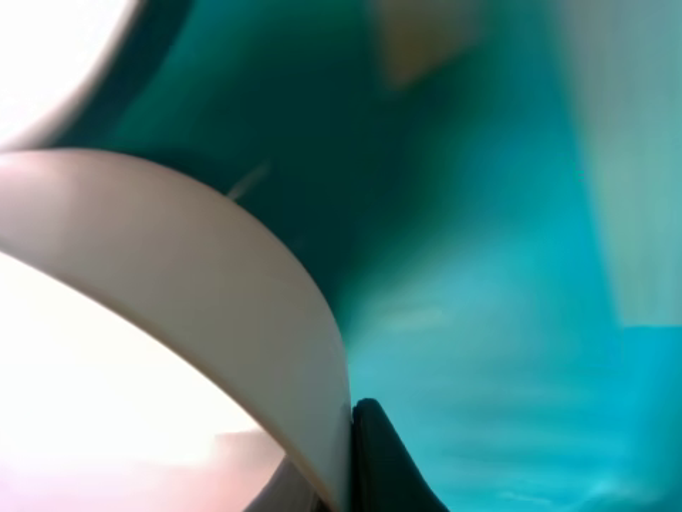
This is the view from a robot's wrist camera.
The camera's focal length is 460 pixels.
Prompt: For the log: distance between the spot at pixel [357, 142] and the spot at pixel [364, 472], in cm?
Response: ~6.6 cm

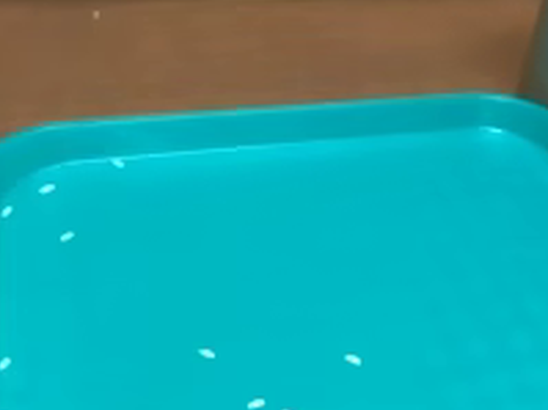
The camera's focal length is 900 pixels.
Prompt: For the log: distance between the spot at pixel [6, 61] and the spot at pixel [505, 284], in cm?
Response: ~30.9 cm

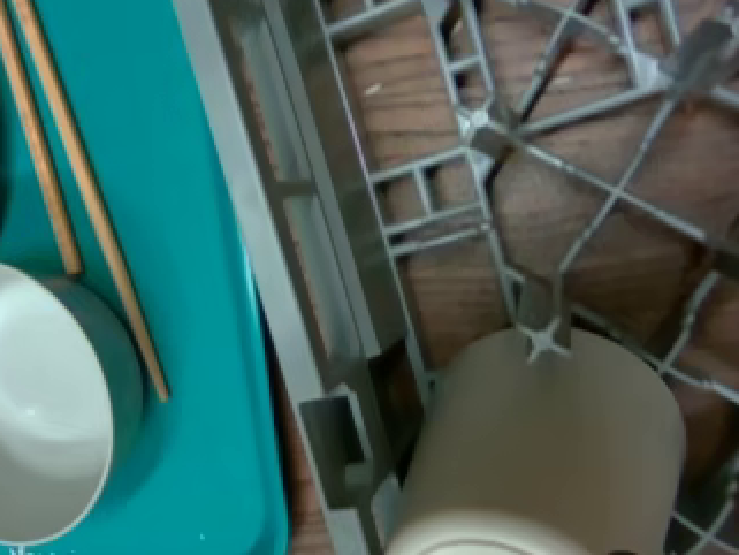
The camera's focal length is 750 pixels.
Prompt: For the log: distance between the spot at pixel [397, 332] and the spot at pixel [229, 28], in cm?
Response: ~11.0 cm

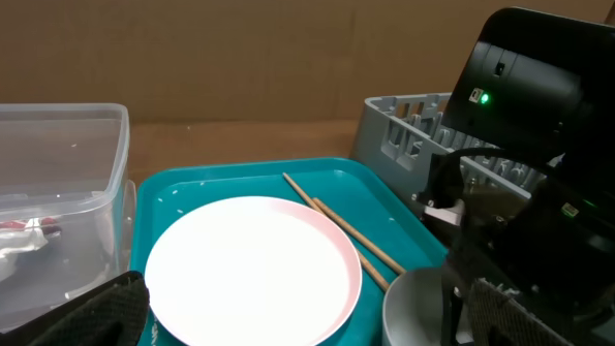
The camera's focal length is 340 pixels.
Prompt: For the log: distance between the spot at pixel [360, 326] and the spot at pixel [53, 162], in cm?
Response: ~35.1 cm

